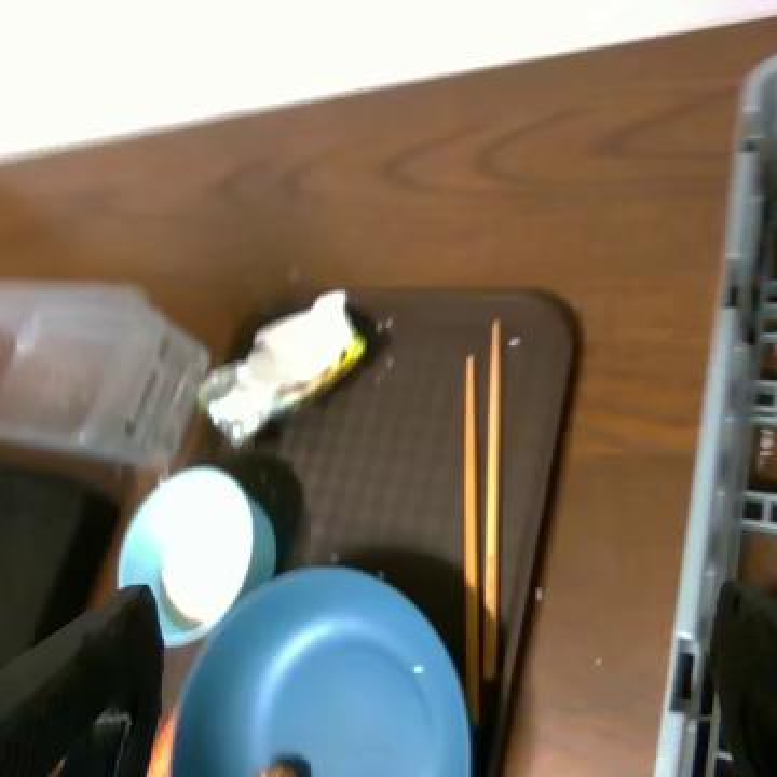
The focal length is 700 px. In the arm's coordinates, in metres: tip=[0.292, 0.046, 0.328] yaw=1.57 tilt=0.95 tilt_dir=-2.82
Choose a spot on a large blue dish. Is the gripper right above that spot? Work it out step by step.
Large blue dish: pixel (322, 687)
Spot straight below the gripper: (676, 699)
Offset right in the image ≈ -0.233 m
Offset up in the image ≈ 0.012 m
Image right, in the arm's axes = (cos(yaw), sin(yaw)) = (cos(1.57), sin(1.57)) = (0.001, 1.000)
Image up, in the arm's axes = (-sin(yaw), cos(yaw)) = (-1.000, 0.001)
Move = offset right × image right + offset up × image up = -0.233 × (0.001, 1.000) + 0.012 × (-1.000, 0.001) = (-0.012, -0.233) m
New position = tip + move = (0.292, 0.046) + (-0.012, -0.233) = (0.280, -0.187) m
Length of the move = √((-0.012)² + (-0.233)²) = 0.233 m
Lined up (within 0.02 m)? 0.233 ≥ 0.02, so no
